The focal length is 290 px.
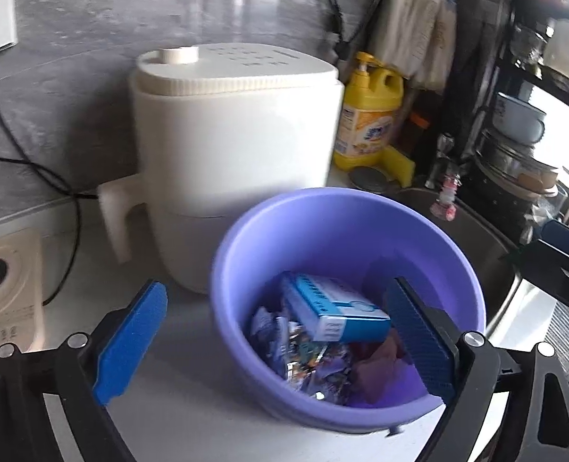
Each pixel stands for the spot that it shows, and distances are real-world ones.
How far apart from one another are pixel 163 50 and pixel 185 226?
6.49 inches

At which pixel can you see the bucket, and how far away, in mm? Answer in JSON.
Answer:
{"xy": [351, 225], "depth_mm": 267}

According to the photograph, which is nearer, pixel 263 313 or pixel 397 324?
pixel 397 324

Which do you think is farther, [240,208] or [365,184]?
[365,184]

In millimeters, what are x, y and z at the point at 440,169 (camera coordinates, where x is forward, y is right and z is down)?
(550, 337, -124)

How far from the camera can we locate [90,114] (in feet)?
1.018

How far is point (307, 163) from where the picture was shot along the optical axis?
0.270 meters

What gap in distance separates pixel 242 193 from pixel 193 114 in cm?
8.2

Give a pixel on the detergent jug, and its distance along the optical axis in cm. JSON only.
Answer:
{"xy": [372, 107], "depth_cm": 49.1}

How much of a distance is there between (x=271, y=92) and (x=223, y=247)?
0.119m

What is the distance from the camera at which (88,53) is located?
254 millimetres

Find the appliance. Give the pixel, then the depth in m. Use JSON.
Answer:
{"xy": [238, 135], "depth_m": 0.210}

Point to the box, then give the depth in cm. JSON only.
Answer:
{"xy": [334, 314], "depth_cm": 19.9}

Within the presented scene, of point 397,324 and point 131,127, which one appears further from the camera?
point 131,127

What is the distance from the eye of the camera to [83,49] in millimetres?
246

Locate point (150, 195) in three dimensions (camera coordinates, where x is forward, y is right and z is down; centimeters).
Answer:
(26.6, -13.3, -3.3)

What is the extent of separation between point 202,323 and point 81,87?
0.342 metres

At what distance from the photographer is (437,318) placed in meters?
0.083

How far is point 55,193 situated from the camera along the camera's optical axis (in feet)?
1.120

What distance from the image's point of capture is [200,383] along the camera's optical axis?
0.869 feet

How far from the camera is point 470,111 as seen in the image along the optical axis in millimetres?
530
